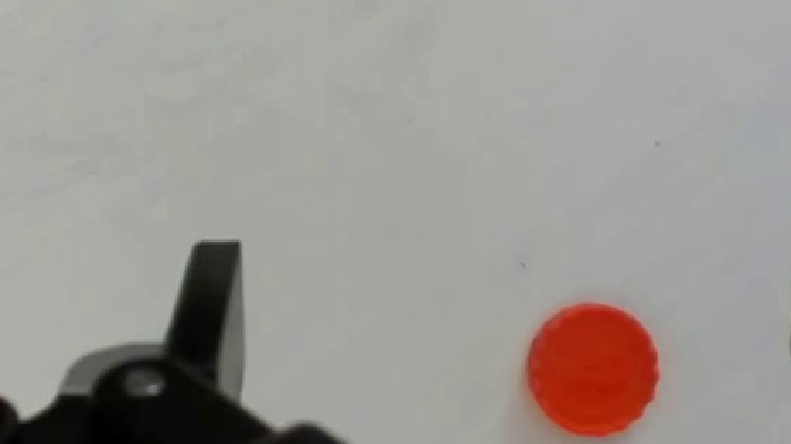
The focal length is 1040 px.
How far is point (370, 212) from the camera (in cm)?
24.8
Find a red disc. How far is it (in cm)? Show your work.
Location: (593, 369)
Edge pixels: (524, 370), (660, 370)
Span in the image = 660 - 524 = 136 px
Real span: about 3.4 cm
Distance = focal length * real span / span in the image = 1040 * 3.4 / 136 = 26.0 cm
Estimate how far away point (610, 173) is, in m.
0.255
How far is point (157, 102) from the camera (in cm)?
24.1
